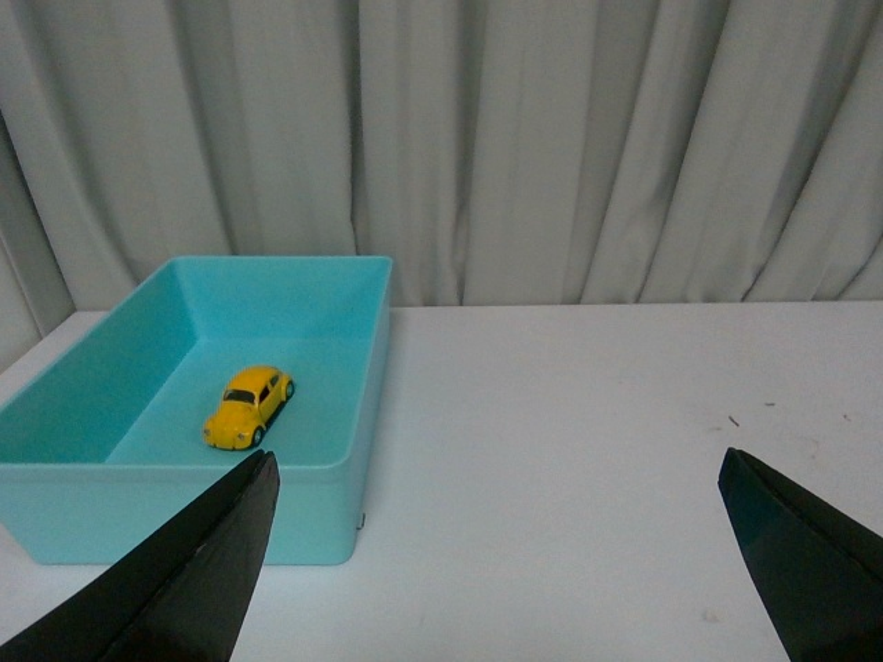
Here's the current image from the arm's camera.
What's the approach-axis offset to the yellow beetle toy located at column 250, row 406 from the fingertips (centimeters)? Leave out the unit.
28.5
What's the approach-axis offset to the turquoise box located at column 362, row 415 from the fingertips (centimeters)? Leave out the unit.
21.2
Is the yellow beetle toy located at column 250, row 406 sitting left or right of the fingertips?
left
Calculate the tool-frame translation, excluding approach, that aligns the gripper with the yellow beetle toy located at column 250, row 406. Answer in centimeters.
left by 16.4 / down by 20.3
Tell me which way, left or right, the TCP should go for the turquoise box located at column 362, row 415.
left
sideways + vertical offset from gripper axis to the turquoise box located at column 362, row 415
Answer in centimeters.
left by 6.0 / down by 15.6
